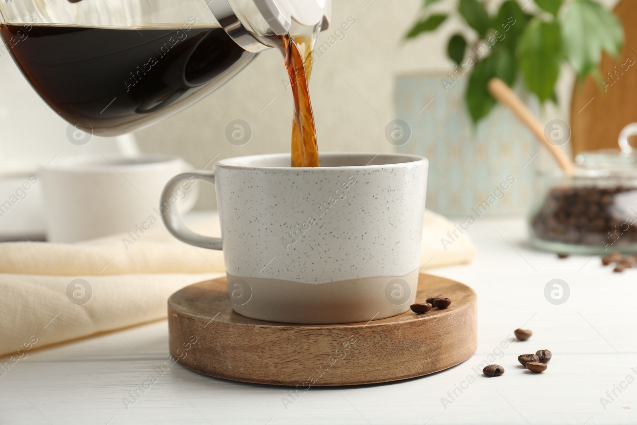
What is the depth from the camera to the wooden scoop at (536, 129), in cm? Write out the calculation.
Edges: (490, 80), (574, 170)
Physical size parallel to the image plane ~ 8.7 cm
Size in pixels = sqrt((574 - 490)**2 + (170 - 80)**2) = 123 px
Focal length ~ 1470 px
Depth = focal length * physical size / size in pixels = 1470 * 8.7 / 123 = 104.0 cm
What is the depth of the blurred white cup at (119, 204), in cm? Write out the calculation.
Edges: (43, 203), (198, 185)
Physical size parallel to the image plane ~ 9.2 cm
Size in pixels = sqrt((198 - 43)**2 + (203 - 185)**2) = 156 px
Depth = focal length * physical size / size in pixels = 1470 * 9.2 / 156 = 86.7 cm
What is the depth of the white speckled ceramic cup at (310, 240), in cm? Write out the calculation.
Edges: (161, 218), (423, 218)
Physical size parallel to the image plane ~ 11.3 cm
Size in pixels = 423 - 161 = 262 px
Depth = focal length * physical size / size in pixels = 1470 * 11.3 / 262 = 63.4 cm
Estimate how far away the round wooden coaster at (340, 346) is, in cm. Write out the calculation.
Edges: (169, 334), (476, 328)
Physical size parallel to the image plane ~ 13.0 cm
Size in pixels = sqrt((476 - 169)**2 + (334 - 328)**2) = 307 px
Depth = focal length * physical size / size in pixels = 1470 * 13.0 / 307 = 62.2 cm
